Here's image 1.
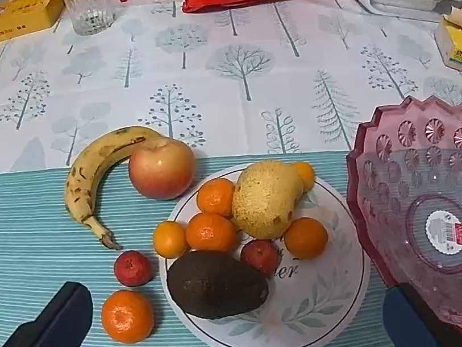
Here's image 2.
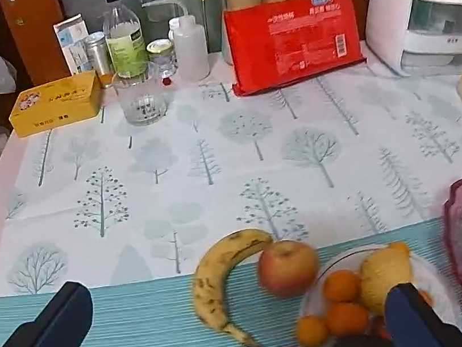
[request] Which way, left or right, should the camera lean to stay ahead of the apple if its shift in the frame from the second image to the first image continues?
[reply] left
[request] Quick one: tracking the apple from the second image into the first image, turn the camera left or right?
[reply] left
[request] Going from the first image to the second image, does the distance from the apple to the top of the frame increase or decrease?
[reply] increase
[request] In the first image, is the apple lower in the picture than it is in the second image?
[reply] no
